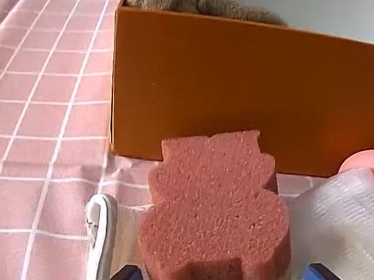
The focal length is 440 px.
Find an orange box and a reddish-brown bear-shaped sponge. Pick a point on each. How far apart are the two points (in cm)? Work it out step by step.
Orange box: pixel (280, 89), depth ~ 27.9 cm
Reddish-brown bear-shaped sponge: pixel (216, 212), depth ~ 21.9 cm
Gap across the image ~ 8.4 cm
Depth gap = 27.9 - 21.9 = 6.0 cm
Total distance = sqrt(gap across the image**2 + depth gap**2) = sqrt(8.4**2 + 6.0**2) = 10.3 cm
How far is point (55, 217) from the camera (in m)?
0.264
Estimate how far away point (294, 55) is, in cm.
26.3
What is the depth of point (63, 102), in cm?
35.1
